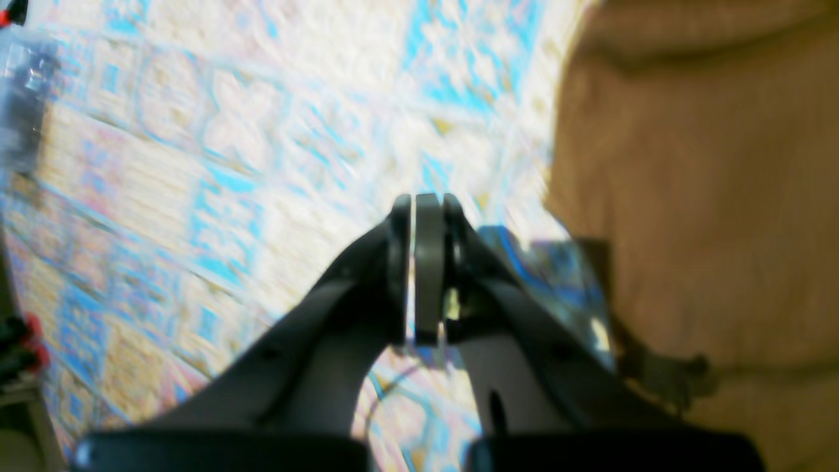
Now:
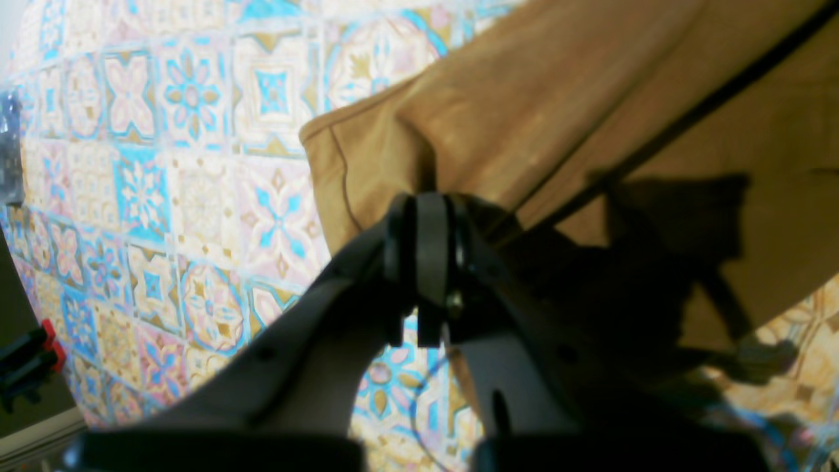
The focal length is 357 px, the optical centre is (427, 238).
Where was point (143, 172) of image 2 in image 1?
[234, 201]
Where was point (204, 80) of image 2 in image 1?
[347, 135]
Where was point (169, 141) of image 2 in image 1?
[280, 181]
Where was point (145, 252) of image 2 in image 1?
[209, 286]
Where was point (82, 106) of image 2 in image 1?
[166, 106]
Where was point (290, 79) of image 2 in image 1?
[459, 170]
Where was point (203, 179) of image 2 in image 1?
[313, 233]
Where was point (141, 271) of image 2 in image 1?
[195, 304]
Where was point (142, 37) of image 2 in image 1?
[276, 66]
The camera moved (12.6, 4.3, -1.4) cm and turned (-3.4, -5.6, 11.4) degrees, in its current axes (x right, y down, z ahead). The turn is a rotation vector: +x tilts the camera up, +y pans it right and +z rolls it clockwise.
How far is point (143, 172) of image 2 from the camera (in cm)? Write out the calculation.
Same point in image 1: (234, 201)
Lens distortion: small
Corrected for the turn = (234, 201) rotated by (3.4, 5.6, -11.4) degrees = (271, 216)
Parallax in x = 271 − 143 = 128 px
Pixels from centre = 271 − 427 = -156 px
Depth = (focal length × move right − pixels from centre × move ahead) ÷ parallax = (357 × 12.6 − (-156) × (-1.4)) ÷ 128 = (4498.2 − 218.4) ÷ 128 = 4279.8 ÷ 128 = 33.4 cm
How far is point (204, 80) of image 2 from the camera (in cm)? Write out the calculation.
Same point in image 1: (347, 135)
Lens distortion: small
Corrected for the turn = (347, 135) rotated by (3.4, 5.6, -11.4) degrees = (361, 129)
Parallax in x = 361 − 204 = 157 px
Pixels from centre = 361 − 427 = -66 px
Depth = (focal length × move right − pixels from centre × move ahead) ÷ parallax = (357 × 12.6 − (-66) × (-1.4)) ÷ 157 = (4498.2 − 92.4) ÷ 157 = 4405.8 ÷ 157 = 28.1 cm
